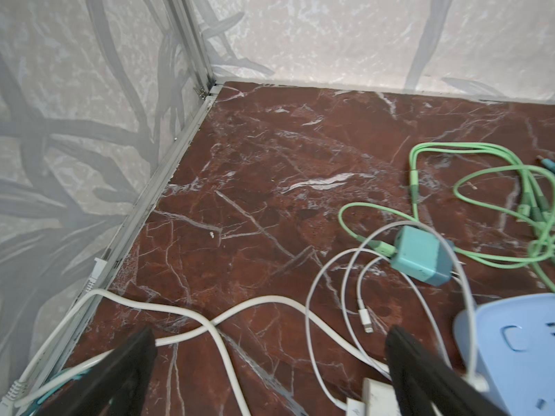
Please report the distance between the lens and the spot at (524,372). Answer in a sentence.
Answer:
In this image, the depth of the spot at (524,372) is roughly 178 millimetres.
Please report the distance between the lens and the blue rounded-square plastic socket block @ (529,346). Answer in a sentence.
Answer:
In this image, the depth of the blue rounded-square plastic socket block @ (529,346) is roughly 185 millimetres.
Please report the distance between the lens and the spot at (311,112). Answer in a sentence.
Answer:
In this image, the depth of the spot at (311,112) is roughly 382 millimetres.
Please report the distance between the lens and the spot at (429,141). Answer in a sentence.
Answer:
In this image, the depth of the spot at (429,141) is roughly 331 millimetres.
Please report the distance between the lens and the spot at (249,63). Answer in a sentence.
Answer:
In this image, the depth of the spot at (249,63) is roughly 450 millimetres.
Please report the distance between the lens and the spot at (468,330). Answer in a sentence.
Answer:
In this image, the depth of the spot at (468,330) is roughly 198 millimetres.
